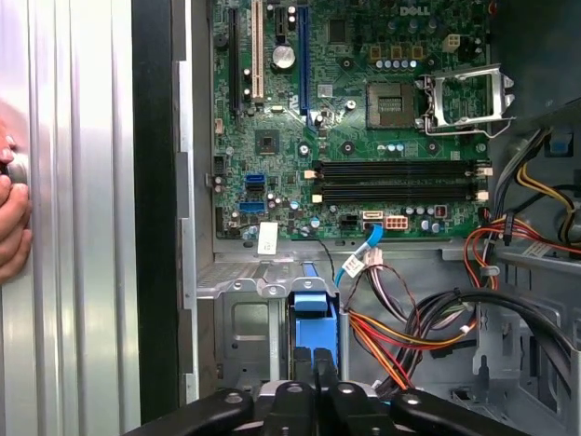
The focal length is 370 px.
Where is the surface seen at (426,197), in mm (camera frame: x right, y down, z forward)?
(119, -17, 321)

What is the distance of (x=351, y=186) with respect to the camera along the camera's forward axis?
32.0 cm

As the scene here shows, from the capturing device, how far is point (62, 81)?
34.6 centimetres

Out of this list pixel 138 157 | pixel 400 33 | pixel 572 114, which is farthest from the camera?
pixel 400 33

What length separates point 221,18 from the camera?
0.325 meters

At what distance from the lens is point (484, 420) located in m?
0.096

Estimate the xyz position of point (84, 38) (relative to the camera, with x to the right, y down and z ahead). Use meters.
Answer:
(-0.195, -0.170, 0.345)

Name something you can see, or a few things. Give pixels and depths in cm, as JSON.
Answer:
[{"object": "disk", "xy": [312, 320], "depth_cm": 18.8}]

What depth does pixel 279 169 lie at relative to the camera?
32.6cm

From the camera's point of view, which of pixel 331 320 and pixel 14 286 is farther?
pixel 14 286

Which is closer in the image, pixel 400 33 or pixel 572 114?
pixel 572 114

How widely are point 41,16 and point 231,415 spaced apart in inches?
16.19

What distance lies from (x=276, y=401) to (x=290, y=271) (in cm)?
13.6

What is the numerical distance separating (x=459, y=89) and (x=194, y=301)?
0.948 ft

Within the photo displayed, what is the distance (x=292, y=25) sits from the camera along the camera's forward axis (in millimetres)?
321

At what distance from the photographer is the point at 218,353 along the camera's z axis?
0.341m

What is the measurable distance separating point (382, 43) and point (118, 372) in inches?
15.34

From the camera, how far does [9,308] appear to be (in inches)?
13.66
